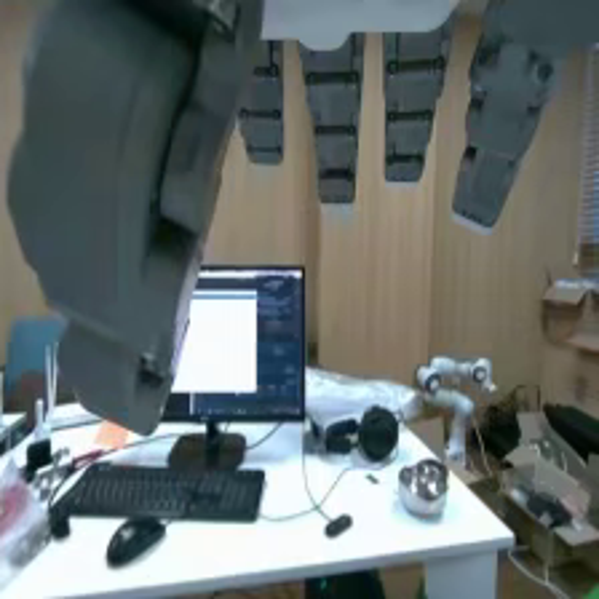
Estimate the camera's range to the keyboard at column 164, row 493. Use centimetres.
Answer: 83.0 centimetres
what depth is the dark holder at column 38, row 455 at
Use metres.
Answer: 0.937 metres
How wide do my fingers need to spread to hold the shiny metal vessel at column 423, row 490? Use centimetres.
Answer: 10.4 centimetres
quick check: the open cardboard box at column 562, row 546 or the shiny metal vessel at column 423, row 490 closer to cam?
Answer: the shiny metal vessel
